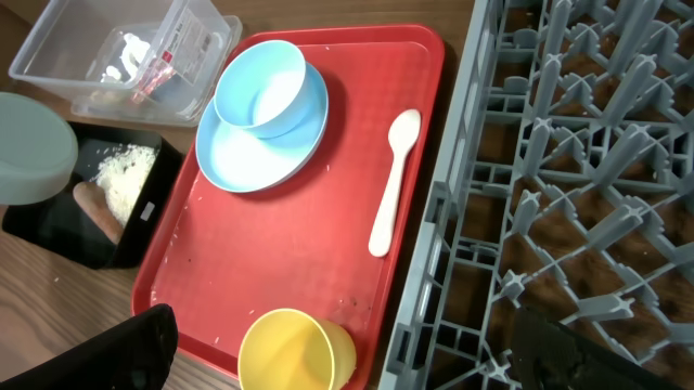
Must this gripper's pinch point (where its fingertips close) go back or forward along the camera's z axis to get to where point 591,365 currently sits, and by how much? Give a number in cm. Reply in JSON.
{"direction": "back", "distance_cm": 2.9}

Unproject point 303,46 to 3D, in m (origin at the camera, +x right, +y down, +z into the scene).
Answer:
(-0.053, -0.194, 0.459)

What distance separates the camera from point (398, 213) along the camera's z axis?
1.088ft

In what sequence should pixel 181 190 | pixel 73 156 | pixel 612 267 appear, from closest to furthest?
pixel 612 267
pixel 73 156
pixel 181 190

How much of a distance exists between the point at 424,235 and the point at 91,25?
70.6cm

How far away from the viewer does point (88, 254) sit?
0.476 m

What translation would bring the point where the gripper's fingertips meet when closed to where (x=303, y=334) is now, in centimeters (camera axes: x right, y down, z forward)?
(-3.6, 9.2, 22.1)

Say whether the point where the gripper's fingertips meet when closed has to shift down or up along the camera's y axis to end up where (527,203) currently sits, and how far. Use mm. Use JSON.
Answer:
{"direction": "up", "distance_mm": 29}

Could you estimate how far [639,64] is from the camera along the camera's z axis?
0.221 metres

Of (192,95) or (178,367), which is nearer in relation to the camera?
(178,367)

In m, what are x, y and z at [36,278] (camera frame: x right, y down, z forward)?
(-0.438, 0.122, 0.497)

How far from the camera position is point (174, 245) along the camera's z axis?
426 millimetres

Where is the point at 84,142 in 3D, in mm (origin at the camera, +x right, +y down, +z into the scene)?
(-425, -84, 570)

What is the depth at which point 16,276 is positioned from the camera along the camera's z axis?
51.4 centimetres

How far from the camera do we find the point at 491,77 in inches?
13.19

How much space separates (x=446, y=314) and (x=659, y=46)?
28.0 centimetres

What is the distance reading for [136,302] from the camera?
1.335 ft

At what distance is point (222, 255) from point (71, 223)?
11.39 inches

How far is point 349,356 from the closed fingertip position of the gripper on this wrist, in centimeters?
21.3

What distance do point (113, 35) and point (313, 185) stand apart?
538mm

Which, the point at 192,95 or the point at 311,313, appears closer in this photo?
the point at 311,313

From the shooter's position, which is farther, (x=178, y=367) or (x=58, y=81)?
(x=58, y=81)

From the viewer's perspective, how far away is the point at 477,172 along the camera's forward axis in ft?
1.042

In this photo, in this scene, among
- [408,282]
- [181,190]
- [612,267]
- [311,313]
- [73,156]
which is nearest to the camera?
[408,282]

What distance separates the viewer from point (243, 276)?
37.6 cm

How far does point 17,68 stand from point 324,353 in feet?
2.080

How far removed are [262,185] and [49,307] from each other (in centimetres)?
35.4
